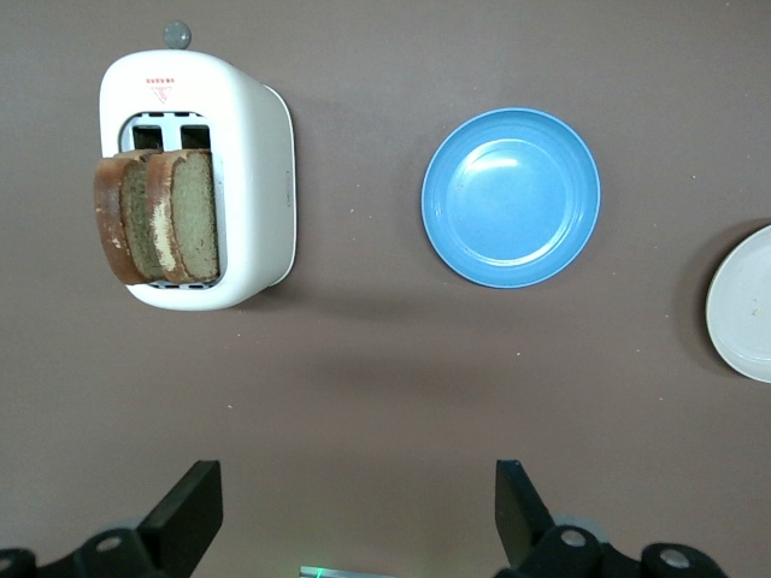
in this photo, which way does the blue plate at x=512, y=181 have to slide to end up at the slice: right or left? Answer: left
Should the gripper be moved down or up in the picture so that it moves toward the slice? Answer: up
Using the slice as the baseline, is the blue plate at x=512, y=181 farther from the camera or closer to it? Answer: farther
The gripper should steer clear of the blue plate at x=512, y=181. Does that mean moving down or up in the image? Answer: down
